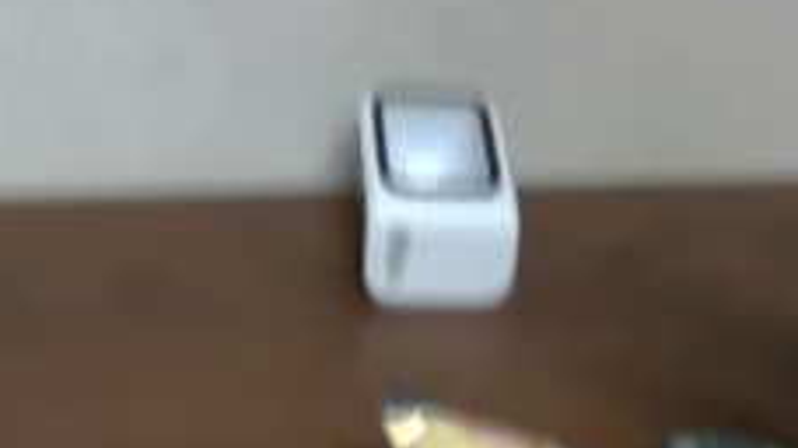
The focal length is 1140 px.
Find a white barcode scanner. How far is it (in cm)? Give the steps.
Position in the image: (432, 155)
Endpoints: (439, 92), (439, 306)
Apparent size = 306 - 92 = 214 px
Real size ≈ 13.4 cm
Depth = focal length * real size / apparent size = 1140 * 13.4 / 214 = 71.4 cm
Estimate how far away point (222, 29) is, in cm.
68.9
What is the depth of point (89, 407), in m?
0.56
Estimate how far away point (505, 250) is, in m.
0.65
